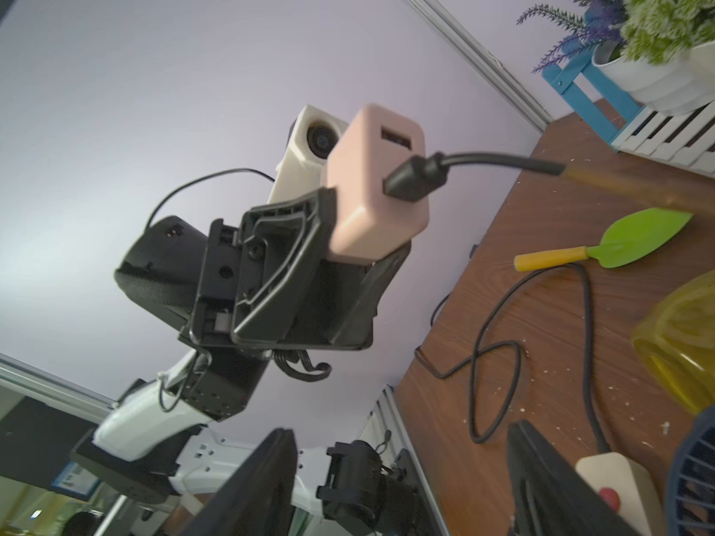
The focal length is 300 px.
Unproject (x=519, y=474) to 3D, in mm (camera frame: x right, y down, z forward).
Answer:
(46, 54, 79)

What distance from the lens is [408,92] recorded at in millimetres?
647

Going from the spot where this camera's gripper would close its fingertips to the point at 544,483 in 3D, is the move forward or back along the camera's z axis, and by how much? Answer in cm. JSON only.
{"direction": "back", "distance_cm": 2.8}

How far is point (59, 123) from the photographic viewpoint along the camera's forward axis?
22.73 inches

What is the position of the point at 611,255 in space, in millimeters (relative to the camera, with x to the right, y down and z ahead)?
(296, -13, 317)

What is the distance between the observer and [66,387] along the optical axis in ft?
2.058

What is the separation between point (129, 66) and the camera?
580mm

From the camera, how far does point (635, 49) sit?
0.245 meters

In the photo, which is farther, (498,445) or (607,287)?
(498,445)

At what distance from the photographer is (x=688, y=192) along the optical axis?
273 millimetres

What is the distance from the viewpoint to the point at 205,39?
0.590 metres

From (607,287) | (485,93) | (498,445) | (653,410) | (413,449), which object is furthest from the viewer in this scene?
(485,93)

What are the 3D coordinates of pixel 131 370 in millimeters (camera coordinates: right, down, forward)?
(-431, 186, 634)

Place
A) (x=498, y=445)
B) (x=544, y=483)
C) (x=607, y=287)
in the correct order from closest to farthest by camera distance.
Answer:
(x=544, y=483)
(x=607, y=287)
(x=498, y=445)

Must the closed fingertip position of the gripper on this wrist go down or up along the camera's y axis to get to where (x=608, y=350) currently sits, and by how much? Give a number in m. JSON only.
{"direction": "down", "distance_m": 0.027}

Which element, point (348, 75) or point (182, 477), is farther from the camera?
point (348, 75)

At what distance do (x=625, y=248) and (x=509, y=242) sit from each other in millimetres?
235

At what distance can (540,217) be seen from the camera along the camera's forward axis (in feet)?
1.599

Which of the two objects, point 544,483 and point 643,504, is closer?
point 544,483

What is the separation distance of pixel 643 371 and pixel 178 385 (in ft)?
1.422

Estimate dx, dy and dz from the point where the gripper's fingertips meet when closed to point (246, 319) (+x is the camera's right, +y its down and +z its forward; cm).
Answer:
(-6.3, -2.9, 5.4)

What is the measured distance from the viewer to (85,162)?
1.924ft

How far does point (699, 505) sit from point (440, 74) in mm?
736

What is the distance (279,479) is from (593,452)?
0.308m

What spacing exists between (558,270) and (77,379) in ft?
2.805

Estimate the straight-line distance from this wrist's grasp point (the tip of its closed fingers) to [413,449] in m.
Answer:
0.475

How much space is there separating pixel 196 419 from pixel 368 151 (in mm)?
365
